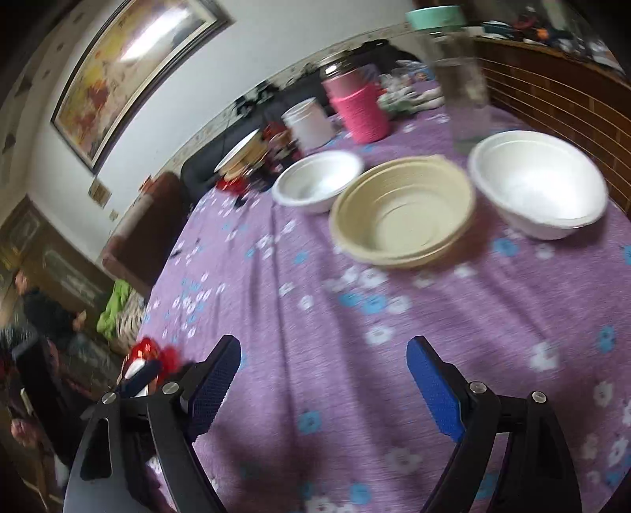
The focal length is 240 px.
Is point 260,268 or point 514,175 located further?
point 260,268

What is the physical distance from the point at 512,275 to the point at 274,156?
50.0cm

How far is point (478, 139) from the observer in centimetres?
24.5

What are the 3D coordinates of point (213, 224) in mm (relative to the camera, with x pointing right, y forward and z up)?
(-275, 565, 117)

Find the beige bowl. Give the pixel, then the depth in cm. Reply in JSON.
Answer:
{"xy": [402, 213], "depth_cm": 26.7}

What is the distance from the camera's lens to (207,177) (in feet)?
4.948

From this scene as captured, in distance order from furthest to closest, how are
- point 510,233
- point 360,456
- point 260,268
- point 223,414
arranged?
1. point 260,268
2. point 223,414
3. point 510,233
4. point 360,456

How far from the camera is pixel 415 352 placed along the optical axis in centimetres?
9.9

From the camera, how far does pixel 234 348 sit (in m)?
0.102

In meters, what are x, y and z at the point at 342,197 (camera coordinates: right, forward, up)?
(0.023, 0.268, 0.084)

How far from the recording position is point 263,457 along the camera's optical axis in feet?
0.579

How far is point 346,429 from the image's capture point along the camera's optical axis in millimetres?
165

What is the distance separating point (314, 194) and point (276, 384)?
0.286 metres

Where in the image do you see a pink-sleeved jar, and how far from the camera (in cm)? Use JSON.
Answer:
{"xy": [359, 106], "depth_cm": 35.1}

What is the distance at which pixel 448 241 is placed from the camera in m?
0.179

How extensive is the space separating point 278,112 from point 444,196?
1.421 metres

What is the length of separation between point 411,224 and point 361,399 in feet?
0.613

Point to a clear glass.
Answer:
[462, 87]

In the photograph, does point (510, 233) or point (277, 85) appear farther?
point (277, 85)

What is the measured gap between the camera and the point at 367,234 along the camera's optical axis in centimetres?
26.8
